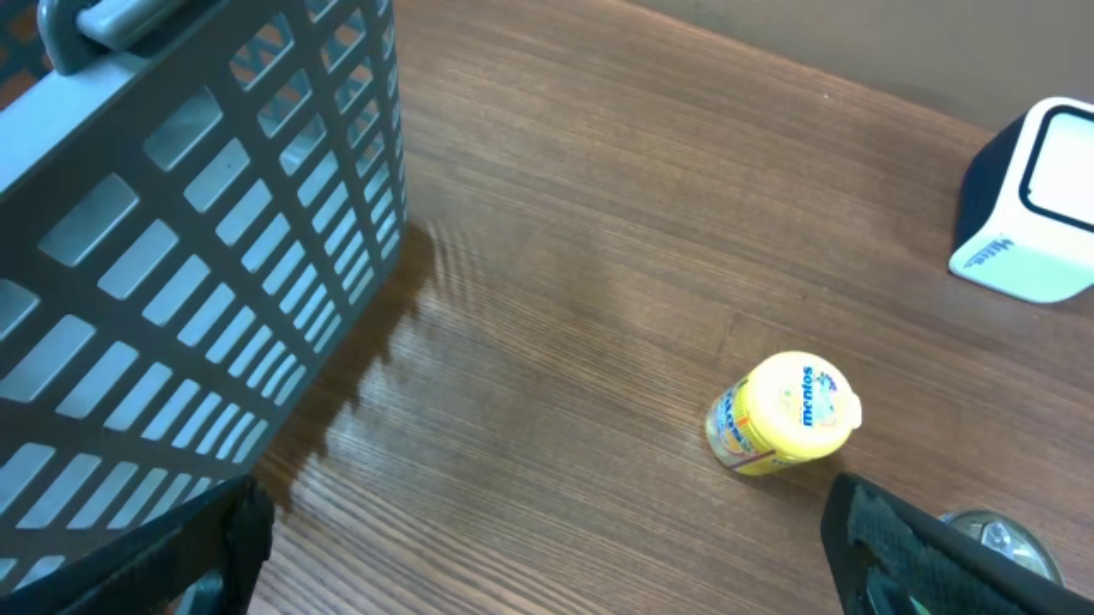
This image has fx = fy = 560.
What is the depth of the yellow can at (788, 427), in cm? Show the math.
Real size ≈ 5.2 cm
Edges: (748, 376), (814, 459)
Size in the image = √((814 − 748)² + (459 − 376)²) = 106 px
Depth = focal length × real size ÷ size in the image = 560 × 5.2 ÷ 106 = 27.5 cm
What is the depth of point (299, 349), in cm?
30.4
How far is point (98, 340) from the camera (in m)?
0.17
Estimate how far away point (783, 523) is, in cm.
35.2
